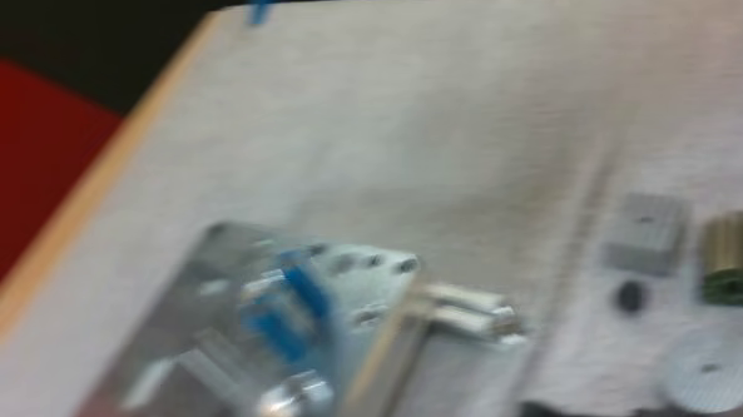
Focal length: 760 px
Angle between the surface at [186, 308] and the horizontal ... 2 degrees
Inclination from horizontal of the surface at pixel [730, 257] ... 12 degrees
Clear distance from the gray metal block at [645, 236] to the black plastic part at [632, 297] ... 9 mm
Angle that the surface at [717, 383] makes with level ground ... 6 degrees
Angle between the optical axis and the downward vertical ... 47 degrees
